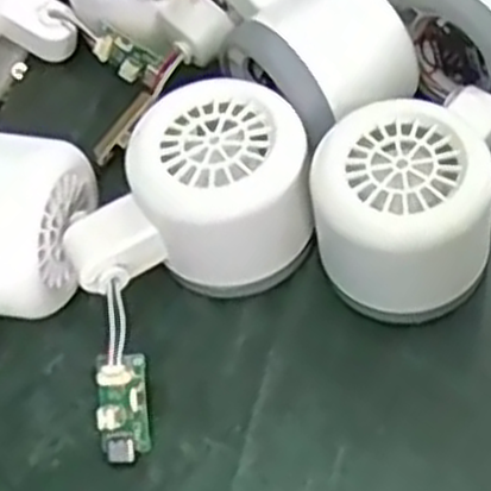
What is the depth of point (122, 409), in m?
0.29
